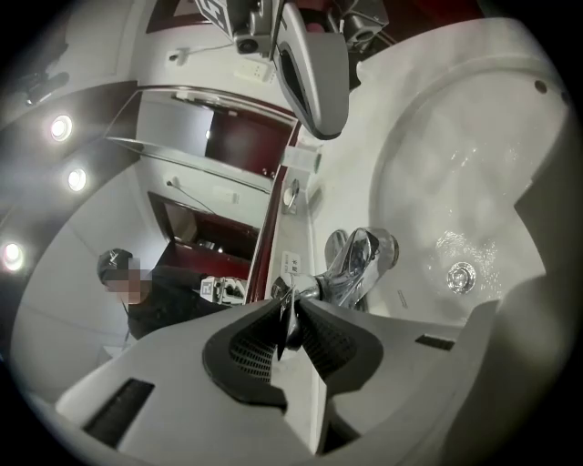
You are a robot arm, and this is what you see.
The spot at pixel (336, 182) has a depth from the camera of 323 mm.
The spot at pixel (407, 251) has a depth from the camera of 125 mm.
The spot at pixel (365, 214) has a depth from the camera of 203 mm.
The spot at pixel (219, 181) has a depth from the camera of 814 mm.
